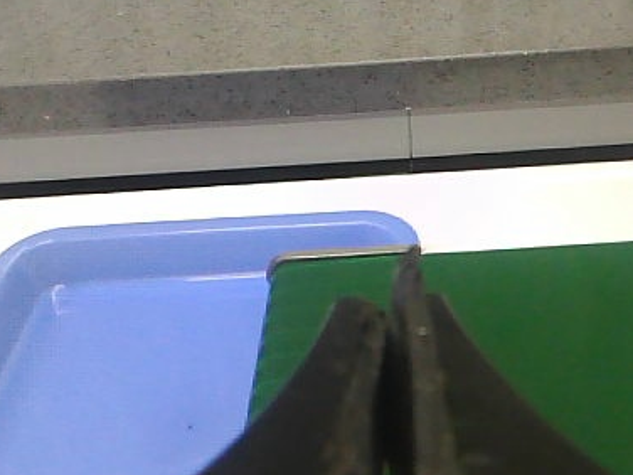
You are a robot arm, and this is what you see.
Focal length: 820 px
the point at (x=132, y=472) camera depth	0.430 m
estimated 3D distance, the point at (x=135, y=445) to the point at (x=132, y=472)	0.016 m
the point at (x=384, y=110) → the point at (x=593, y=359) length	0.269 m
